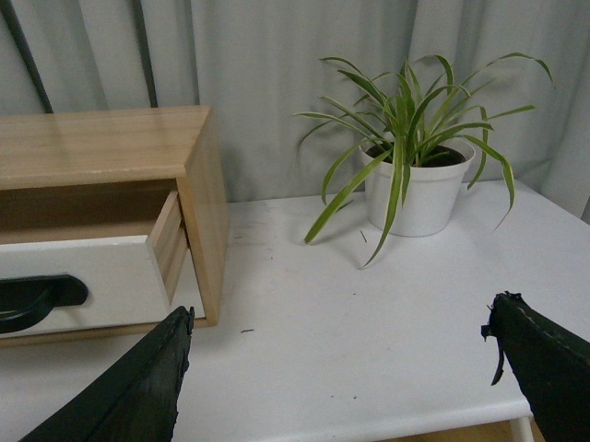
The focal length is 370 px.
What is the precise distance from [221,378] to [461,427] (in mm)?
245

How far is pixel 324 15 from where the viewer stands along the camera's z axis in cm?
56.6

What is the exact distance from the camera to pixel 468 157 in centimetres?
57.8

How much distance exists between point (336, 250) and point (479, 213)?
29.3cm

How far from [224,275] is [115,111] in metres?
0.295

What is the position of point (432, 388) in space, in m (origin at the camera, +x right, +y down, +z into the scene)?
(0.140, 0.166, 0.372)

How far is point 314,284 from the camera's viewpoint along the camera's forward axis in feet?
1.698

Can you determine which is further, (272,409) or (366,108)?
(366,108)

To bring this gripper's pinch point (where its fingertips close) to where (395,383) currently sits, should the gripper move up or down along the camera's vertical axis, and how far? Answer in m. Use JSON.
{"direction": "down", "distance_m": 0.142}

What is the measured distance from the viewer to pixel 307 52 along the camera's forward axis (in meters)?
0.592

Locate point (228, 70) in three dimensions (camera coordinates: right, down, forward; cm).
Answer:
(-10.9, -25.1, 59.1)

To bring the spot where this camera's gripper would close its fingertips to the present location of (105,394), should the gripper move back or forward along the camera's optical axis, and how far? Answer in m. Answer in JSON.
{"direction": "back", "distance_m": 0.032}

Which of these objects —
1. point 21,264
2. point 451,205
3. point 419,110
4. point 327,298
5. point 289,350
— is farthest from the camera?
point 451,205

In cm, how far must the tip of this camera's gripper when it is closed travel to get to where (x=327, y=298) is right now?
40.1

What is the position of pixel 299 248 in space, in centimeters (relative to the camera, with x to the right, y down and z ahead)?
(0.6, 3.7, 59.5)

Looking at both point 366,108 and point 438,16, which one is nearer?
point 438,16

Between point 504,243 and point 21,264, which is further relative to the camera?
point 504,243

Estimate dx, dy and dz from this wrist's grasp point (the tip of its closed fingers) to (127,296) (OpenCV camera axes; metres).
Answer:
(-0.136, 0.032, 0.179)

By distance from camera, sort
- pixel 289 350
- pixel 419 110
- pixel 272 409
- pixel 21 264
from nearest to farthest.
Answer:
pixel 21 264 → pixel 272 409 → pixel 289 350 → pixel 419 110

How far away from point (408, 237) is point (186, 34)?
47.6 centimetres

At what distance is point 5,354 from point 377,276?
1.556ft

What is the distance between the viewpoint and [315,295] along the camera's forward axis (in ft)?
1.636

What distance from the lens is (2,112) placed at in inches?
22.54

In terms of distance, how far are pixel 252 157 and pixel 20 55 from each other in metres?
0.381

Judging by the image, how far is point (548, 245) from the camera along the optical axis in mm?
582

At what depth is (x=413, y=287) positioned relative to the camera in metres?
0.506

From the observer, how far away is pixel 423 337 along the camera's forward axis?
0.430 metres
